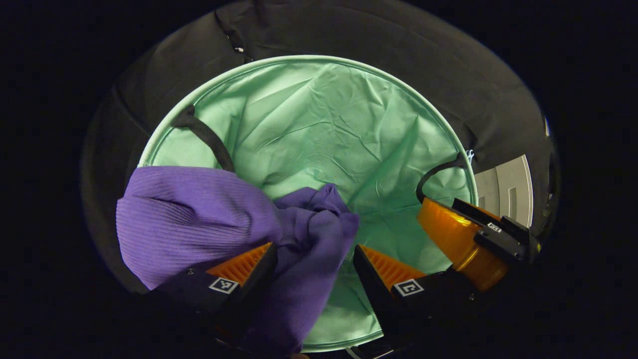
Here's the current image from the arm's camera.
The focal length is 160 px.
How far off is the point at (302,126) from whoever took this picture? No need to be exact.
I'd estimate 26 centimetres.
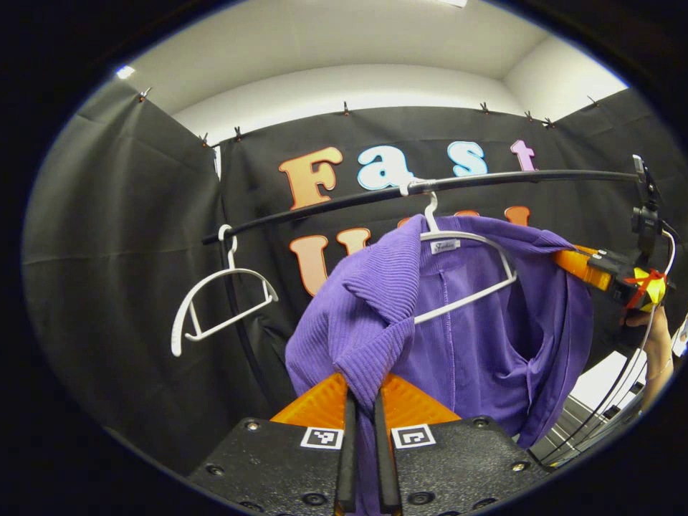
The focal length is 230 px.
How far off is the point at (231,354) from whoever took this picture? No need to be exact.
I'd estimate 67 centimetres.
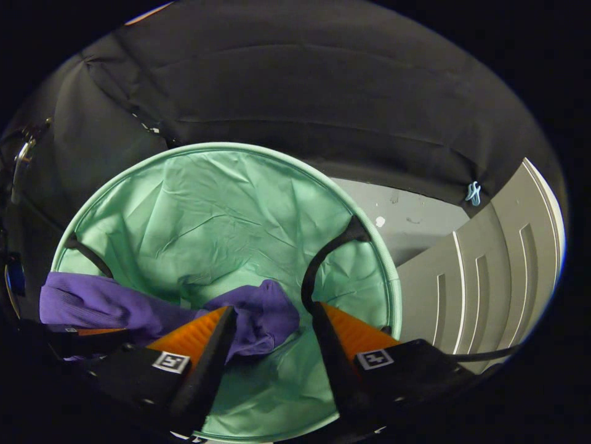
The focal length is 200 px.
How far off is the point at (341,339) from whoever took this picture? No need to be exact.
I'd estimate 9 centimetres.
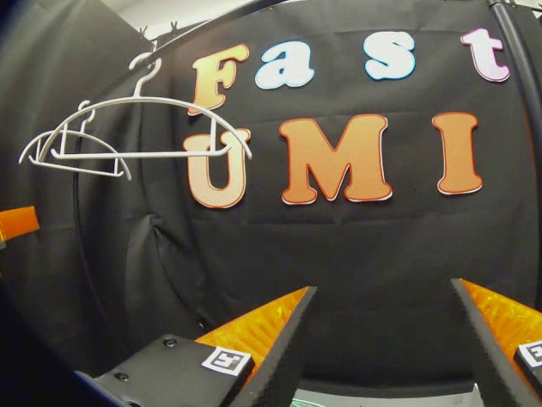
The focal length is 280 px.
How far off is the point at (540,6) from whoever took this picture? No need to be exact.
I'd estimate 44 centimetres.
